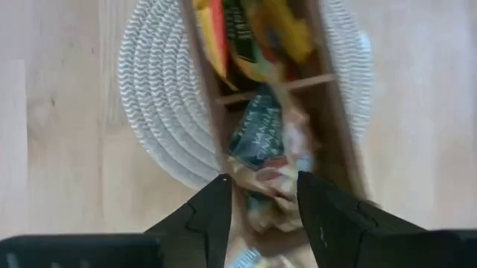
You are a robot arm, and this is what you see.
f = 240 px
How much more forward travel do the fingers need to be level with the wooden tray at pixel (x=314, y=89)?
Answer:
0.050 m
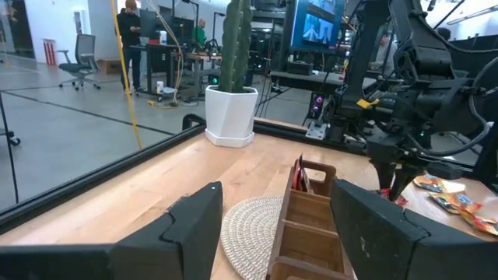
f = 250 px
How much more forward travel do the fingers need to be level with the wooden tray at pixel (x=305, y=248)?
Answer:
0.141 m
